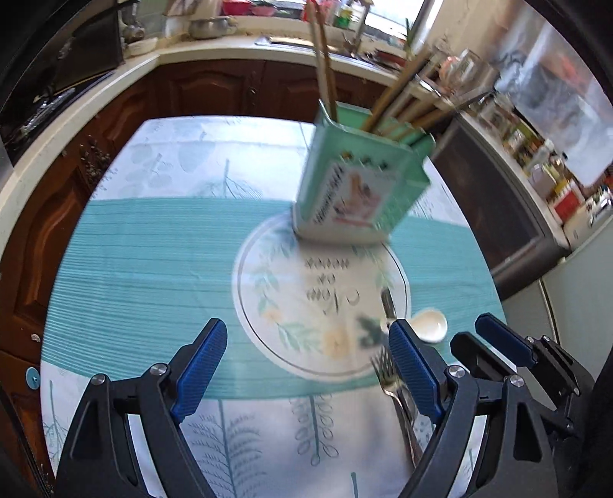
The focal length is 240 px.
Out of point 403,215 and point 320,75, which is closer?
point 320,75

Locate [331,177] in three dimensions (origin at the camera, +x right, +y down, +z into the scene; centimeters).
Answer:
(2.3, -7.0, 19.2)

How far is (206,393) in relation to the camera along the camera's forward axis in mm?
165

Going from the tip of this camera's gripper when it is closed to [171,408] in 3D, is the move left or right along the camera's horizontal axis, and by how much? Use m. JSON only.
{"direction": "left", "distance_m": 0.043}

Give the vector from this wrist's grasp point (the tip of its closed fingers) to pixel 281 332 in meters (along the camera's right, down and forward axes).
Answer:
(-0.021, 0.033, 0.080)

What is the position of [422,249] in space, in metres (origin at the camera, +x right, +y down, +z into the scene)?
(0.170, -0.015, 0.310)

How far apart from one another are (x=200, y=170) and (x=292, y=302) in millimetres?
226

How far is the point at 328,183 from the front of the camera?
198 millimetres

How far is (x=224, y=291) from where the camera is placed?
8.57 inches

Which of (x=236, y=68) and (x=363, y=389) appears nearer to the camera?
(x=363, y=389)

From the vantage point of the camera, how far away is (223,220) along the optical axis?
0.259 meters

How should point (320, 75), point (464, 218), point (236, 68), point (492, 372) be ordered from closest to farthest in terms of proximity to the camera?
point (492, 372) < point (320, 75) < point (464, 218) < point (236, 68)

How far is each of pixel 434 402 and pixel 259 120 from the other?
1.585ft

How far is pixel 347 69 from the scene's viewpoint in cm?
56.3

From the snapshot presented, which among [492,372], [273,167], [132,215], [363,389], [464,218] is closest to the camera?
[492,372]

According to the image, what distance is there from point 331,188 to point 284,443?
0.756 ft

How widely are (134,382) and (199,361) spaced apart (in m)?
0.030

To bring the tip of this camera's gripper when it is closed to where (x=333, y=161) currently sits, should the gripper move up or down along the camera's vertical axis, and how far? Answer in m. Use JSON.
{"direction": "up", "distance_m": 0.115}

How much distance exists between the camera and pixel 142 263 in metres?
0.209

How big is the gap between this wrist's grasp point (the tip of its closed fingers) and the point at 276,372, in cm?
9.2

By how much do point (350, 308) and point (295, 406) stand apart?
114 mm

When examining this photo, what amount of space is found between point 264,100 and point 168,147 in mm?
477

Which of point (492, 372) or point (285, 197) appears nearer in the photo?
point (492, 372)

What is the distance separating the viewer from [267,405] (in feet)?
0.567

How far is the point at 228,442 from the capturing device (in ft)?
0.482

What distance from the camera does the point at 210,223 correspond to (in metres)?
0.253

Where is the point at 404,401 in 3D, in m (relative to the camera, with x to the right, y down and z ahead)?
(0.101, 0.144, 0.193)
